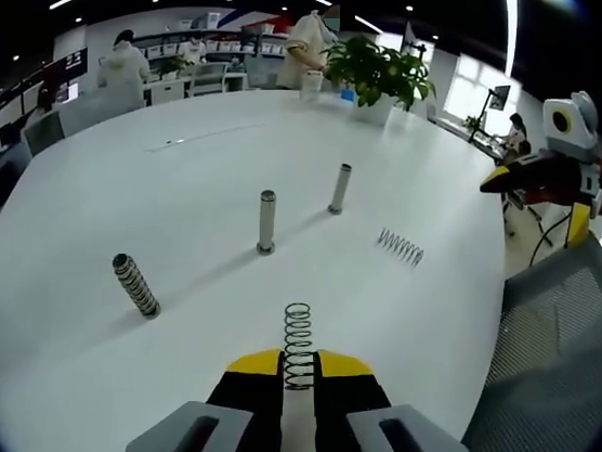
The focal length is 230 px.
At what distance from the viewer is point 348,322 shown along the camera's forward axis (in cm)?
16.0

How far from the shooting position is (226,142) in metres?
0.400

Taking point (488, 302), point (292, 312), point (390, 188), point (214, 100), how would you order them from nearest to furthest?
point (292, 312) < point (488, 302) < point (390, 188) < point (214, 100)

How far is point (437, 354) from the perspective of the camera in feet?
0.464

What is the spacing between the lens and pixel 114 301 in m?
0.134

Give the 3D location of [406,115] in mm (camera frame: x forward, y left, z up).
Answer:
(1362, -734, 796)

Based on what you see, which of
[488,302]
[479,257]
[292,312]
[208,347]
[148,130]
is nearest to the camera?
[208,347]

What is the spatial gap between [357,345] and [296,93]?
1.259 meters

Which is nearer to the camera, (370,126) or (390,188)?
(390,188)

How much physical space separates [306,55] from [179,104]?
927 mm

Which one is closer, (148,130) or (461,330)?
(461,330)

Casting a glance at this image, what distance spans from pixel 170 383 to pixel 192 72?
10.136ft

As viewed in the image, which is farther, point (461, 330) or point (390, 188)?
point (390, 188)

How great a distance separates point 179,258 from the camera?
0.182 m

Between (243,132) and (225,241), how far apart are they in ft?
1.088

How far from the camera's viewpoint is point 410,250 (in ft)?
0.775

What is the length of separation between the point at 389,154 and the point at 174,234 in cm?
47.1

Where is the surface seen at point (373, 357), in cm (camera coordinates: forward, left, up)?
(13.9, -5.2, -9.3)

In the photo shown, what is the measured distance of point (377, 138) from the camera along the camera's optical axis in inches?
23.12

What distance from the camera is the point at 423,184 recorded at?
1.295 ft

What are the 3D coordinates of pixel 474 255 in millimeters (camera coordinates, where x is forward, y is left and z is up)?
(253, -244, -35)

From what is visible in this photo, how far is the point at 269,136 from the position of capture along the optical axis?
1.479 ft

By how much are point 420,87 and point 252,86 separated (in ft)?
6.228
